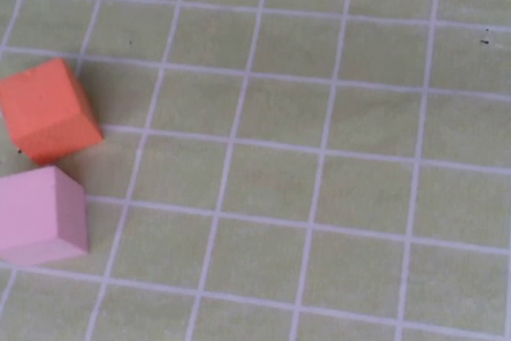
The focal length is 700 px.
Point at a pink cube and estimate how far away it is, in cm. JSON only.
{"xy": [36, 209], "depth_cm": 32.6}
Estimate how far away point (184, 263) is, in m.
0.34
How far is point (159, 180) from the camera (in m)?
0.36
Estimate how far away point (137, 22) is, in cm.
40.0
